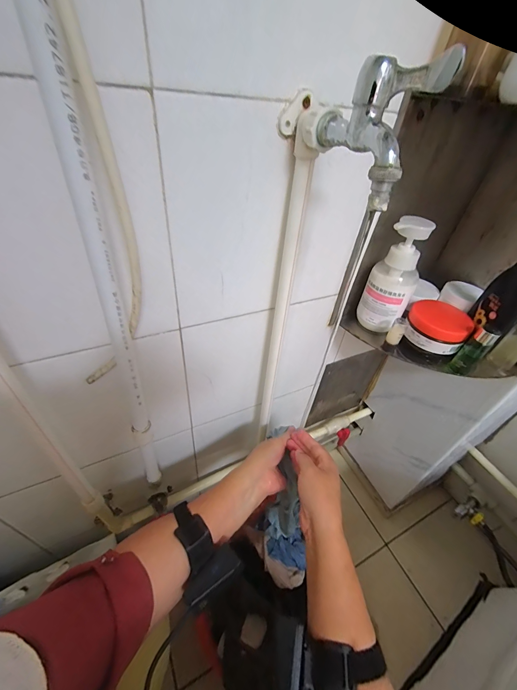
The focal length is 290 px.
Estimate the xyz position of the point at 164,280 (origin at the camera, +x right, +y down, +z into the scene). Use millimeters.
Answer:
(-115, -79, 350)

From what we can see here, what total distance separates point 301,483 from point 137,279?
12.72 inches

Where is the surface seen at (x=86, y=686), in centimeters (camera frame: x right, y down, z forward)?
(-15.0, 29.8, 25.3)

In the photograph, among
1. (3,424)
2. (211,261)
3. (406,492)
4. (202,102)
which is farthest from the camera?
(406,492)

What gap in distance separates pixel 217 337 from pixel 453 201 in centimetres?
46.2

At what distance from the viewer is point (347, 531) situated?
0.870 m

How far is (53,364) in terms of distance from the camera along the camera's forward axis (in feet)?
1.159

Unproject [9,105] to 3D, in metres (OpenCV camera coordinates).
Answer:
(-0.186, -0.178, 0.211)

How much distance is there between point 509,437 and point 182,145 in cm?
100.3

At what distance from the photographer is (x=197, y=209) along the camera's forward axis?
0.311 meters

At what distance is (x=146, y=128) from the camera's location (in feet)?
0.818

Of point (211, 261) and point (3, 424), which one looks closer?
point (211, 261)

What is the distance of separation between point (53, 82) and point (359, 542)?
109.1 cm

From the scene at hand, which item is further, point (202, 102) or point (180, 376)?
point (180, 376)

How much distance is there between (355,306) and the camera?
0.538 meters

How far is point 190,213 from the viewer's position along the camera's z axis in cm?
31.1

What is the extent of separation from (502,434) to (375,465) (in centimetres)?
35.2

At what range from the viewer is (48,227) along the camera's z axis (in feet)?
0.976

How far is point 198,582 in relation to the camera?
33.9cm

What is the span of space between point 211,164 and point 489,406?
0.633 meters

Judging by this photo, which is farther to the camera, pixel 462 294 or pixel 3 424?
pixel 462 294

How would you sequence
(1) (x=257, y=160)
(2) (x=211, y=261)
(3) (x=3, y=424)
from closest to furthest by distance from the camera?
(1) (x=257, y=160) → (2) (x=211, y=261) → (3) (x=3, y=424)

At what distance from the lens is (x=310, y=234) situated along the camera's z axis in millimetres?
399
